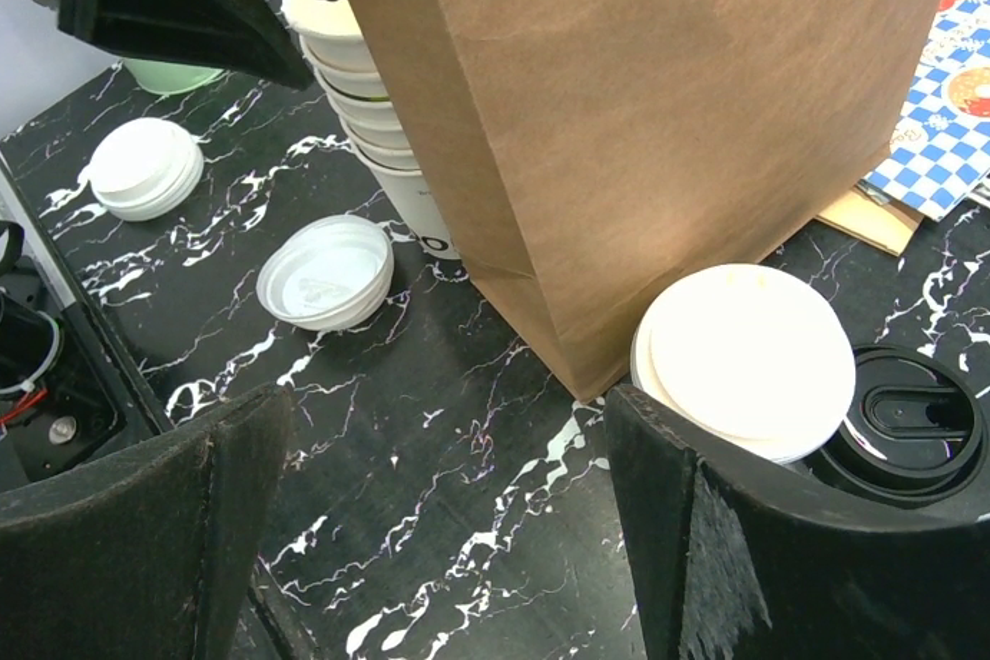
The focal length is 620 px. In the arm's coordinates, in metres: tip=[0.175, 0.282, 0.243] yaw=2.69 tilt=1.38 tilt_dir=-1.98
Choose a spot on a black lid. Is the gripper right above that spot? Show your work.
Black lid: at (901, 455)
Where the gripper would land: (532, 549)
Offset right in the picture ≈ 0.193 m
Offset up in the picture ≈ 0.033 m
Picture right, in the arm's axes = (cos(yaw), sin(yaw)) = (cos(2.69), sin(2.69)) = (-0.900, 0.436)
Picture up, in the arm's axes = (-sin(yaw), cos(yaw)) = (-0.436, -0.900)
Move = offset right * picture right + offset up * picture up = 0.193 * (-0.900, 0.436) + 0.033 * (-0.436, -0.900) = (-0.188, 0.054) m
New position = tip + move = (0.175, 0.282) + (-0.188, 0.054) = (-0.013, 0.336) m
Distance to move = sqrt((-0.188)^2 + 0.054^2) = 0.196 m
Lined up (within 0.02 m)? 0.196 >= 0.02, so no
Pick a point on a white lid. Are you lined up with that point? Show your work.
White lid: at (750, 344)
Where the gripper would land: (532, 549)
Offset right in the picture ≈ 0.105 m
Offset up in the picture ≈ 0.060 m
Picture right, in the arm's axes = (cos(yaw), sin(yaw)) = (cos(2.69), sin(2.69)) = (-0.900, 0.436)
Picture up, in the arm's axes = (-sin(yaw), cos(yaw)) = (-0.436, -0.900)
Move = offset right * picture right + offset up * picture up = 0.105 * (-0.900, 0.436) + 0.060 * (-0.436, -0.900) = (-0.121, -0.008) m
New position = tip + move = (0.175, 0.282) + (-0.121, -0.008) = (0.054, 0.274) m
Distance to move = sqrt((-0.121)^2 + (-0.008)^2) = 0.121 m
Lined up (within 0.02 m)? 0.121 >= 0.02, so no
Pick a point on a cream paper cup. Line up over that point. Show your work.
Cream paper cup: at (404, 183)
Where the gripper would land: (532, 549)
Offset right in the picture ≈ -0.053 m
Offset up in the picture ≈ 0.183 m
Picture right, in the arm's axes = (cos(yaw), sin(yaw)) = (cos(2.69), sin(2.69)) = (-0.900, 0.436)
Picture up, in the arm's axes = (-sin(yaw), cos(yaw)) = (-0.436, -0.900)
Move = offset right * picture right + offset up * picture up = -0.053 * (-0.900, 0.436) + 0.183 * (-0.436, -0.900) = (-0.032, -0.188) m
New position = tip + move = (0.175, 0.282) + (-0.032, -0.188) = (0.143, 0.094) m
Distance to move = sqrt((-0.032)^2 + (-0.188)^2) = 0.191 m
Lined up to begin with (within 0.02 m)? 0.191 >= 0.02, so no
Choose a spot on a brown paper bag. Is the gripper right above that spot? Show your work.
Brown paper bag: at (645, 112)
Where the gripper would land: (532, 549)
Offset right in the picture ≈ 0.062 m
Offset up in the picture ≈ 0.098 m
Picture right, in the arm's axes = (cos(yaw), sin(yaw)) = (cos(2.69), sin(2.69)) = (-0.900, 0.436)
Picture up, in the arm's axes = (-sin(yaw), cos(yaw)) = (-0.436, -0.900)
Move = offset right * picture right + offset up * picture up = 0.062 * (-0.900, 0.436) + 0.098 * (-0.436, -0.900) = (-0.099, -0.061) m
New position = tip + move = (0.175, 0.282) + (-0.099, -0.061) = (0.076, 0.221) m
Distance to move = sqrt((-0.099)^2 + (-0.061)^2) = 0.116 m
Lined up (within 0.02 m)? 0.116 >= 0.02, so no
